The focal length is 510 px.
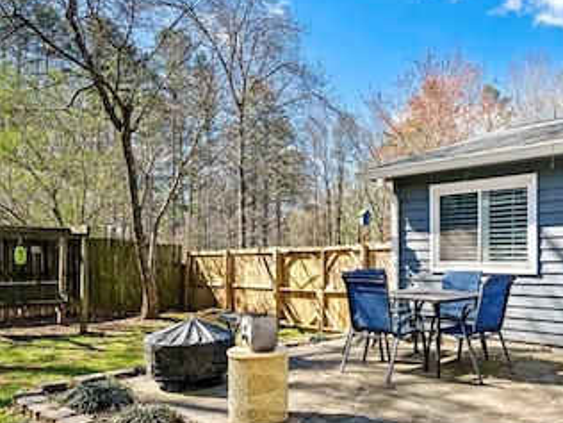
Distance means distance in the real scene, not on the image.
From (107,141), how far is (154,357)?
8.56m

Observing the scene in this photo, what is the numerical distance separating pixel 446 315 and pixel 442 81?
11395 millimetres

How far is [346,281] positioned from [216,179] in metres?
10.3

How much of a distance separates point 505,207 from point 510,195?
161 mm

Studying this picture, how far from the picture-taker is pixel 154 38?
9194mm

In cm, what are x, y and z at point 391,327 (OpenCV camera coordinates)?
(97, 102, 435)

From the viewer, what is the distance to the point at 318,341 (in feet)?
21.7

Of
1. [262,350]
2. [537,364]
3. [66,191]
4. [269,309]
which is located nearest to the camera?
[262,350]

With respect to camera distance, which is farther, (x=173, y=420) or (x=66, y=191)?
(x=66, y=191)

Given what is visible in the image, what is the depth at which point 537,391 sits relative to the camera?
3.69 m

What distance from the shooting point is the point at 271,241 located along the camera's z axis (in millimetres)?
16432

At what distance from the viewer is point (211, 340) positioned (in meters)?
4.28

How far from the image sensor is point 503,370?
14.6 ft

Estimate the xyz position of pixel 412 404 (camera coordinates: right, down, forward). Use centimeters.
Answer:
(96, 141, 357)

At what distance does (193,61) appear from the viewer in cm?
1113

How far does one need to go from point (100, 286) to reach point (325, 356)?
18.8 feet

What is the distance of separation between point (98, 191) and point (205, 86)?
10.2 ft

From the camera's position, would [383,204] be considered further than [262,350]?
Yes

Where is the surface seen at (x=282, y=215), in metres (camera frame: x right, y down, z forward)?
(0.12, 0.17, 17.03)

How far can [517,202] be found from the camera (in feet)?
19.0

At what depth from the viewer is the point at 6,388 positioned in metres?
4.52

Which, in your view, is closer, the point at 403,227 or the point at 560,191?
the point at 560,191

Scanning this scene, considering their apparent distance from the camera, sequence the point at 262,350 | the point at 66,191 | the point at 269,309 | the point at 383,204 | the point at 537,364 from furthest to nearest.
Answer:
the point at 383,204
the point at 66,191
the point at 269,309
the point at 537,364
the point at 262,350
